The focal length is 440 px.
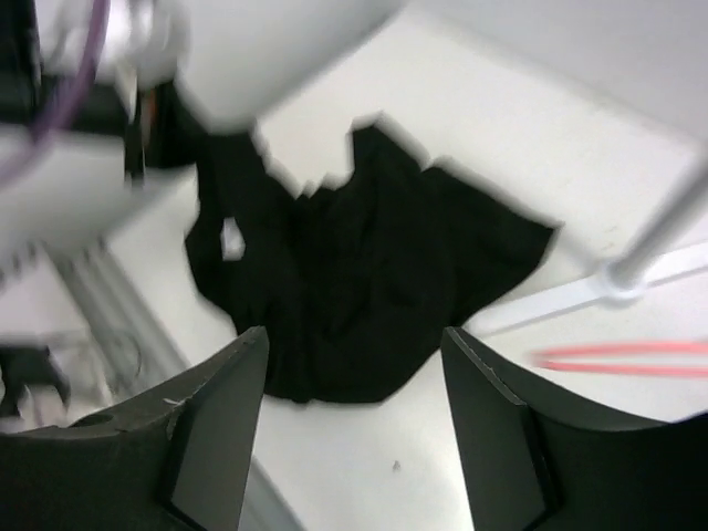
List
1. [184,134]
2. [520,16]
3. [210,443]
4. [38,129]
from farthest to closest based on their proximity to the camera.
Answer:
[520,16] → [184,134] → [38,129] → [210,443]

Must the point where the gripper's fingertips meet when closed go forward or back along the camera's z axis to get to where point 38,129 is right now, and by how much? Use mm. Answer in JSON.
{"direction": "forward", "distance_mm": 156}

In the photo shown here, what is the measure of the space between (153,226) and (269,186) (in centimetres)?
36.7

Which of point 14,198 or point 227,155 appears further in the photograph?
point 14,198

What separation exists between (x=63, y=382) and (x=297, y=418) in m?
0.266

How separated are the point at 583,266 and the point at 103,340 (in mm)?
660

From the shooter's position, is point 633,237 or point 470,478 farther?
point 633,237

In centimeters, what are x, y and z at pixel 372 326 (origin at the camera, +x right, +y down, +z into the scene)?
(1.5, 6.8, 50.7)

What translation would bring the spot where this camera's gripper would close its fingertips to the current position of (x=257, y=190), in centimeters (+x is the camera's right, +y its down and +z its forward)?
(-9.4, -9.6, 25.8)

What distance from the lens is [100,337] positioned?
62.3 centimetres

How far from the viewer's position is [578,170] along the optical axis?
59.7 centimetres

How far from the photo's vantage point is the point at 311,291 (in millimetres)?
553

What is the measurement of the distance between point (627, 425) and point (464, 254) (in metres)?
0.499

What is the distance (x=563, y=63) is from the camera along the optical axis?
25.64 inches

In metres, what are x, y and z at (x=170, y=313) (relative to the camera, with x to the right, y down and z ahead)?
(-0.269, 0.064, 0.618)

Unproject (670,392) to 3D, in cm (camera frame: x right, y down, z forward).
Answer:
(33.0, 13.1, 45.6)

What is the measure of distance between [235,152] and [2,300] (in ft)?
1.840

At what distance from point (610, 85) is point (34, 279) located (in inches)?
36.43

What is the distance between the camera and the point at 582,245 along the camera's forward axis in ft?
1.799

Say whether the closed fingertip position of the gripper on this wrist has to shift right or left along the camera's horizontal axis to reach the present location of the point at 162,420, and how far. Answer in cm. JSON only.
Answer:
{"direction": "left", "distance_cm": 3.1}

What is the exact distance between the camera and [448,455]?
469mm

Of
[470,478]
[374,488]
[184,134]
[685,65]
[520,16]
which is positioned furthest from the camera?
[520,16]

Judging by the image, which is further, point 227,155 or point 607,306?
point 607,306

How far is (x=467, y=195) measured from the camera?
0.596 meters

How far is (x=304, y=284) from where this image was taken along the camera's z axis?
55.3 cm

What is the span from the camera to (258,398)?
0.135 metres

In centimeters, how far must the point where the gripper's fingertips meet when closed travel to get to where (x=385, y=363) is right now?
35.2
